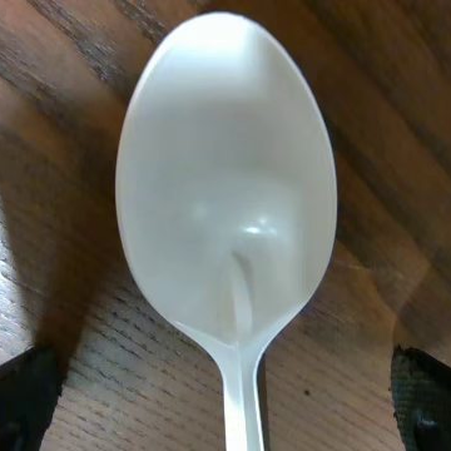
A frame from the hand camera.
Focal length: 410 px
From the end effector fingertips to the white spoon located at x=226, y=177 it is 5 cm.
